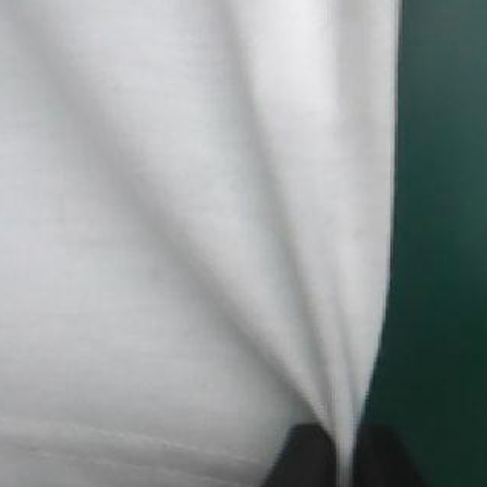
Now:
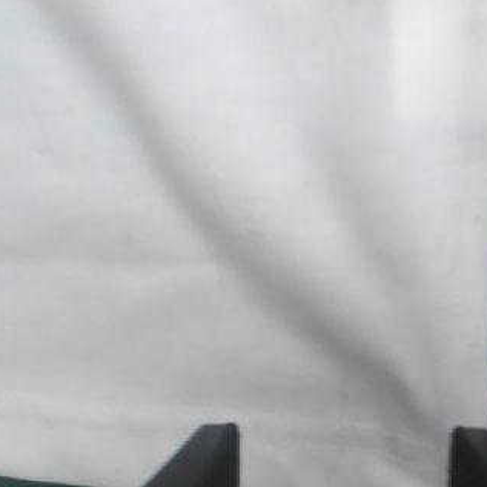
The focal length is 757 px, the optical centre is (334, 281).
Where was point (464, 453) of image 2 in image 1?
on the gripper
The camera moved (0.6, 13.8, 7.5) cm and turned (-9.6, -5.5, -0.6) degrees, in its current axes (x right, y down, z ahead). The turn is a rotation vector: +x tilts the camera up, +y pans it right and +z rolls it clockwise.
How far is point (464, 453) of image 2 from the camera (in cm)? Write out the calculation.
In image 1: it moves with the camera, so can't triangulate
Estimated depth ≈ 10.9 cm
